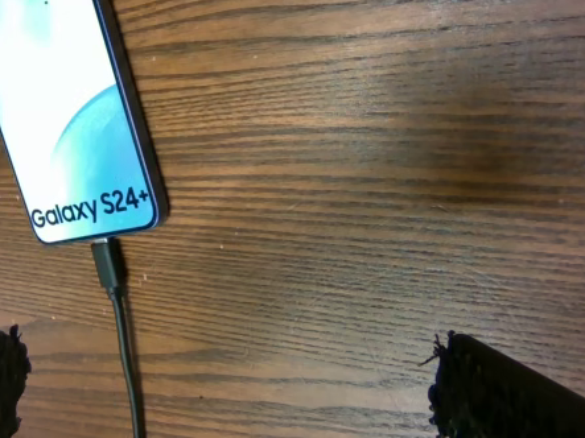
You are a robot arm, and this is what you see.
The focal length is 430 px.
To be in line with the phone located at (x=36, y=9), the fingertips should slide 7.9 cm left.
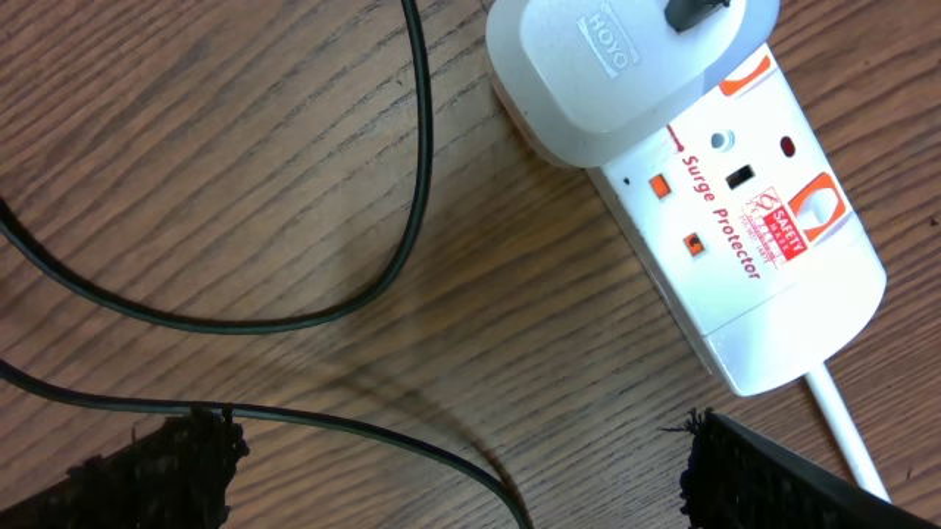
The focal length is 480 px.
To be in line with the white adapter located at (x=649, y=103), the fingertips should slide 4.3 cm right.
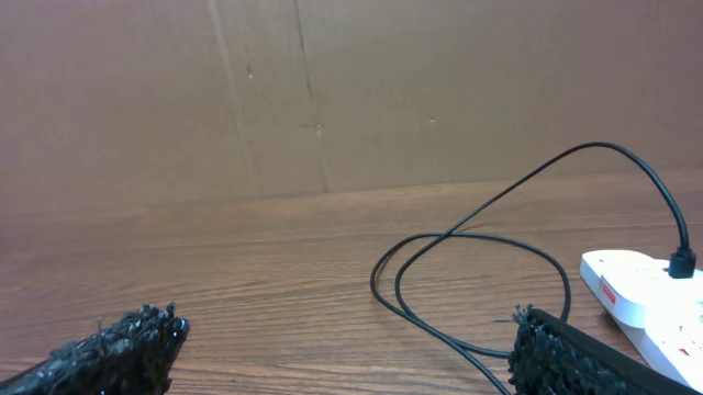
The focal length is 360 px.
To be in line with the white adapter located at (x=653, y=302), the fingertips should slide 22.2 cm right.
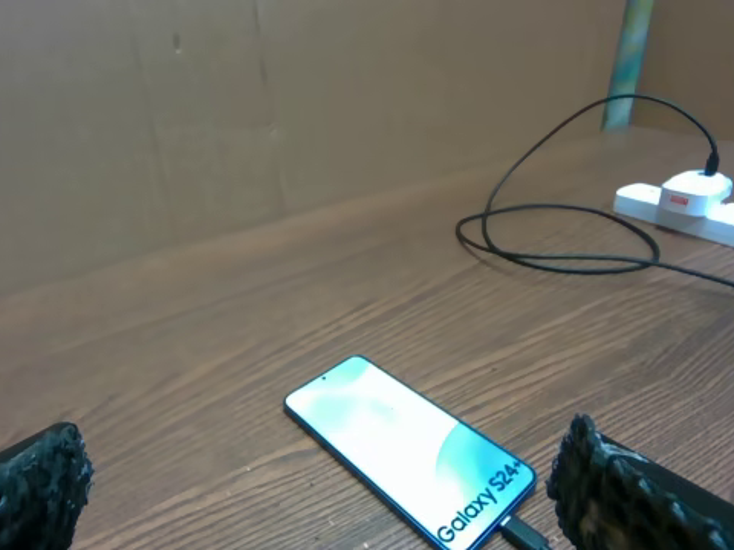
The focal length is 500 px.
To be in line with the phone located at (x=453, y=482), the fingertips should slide 7.0 cm right.
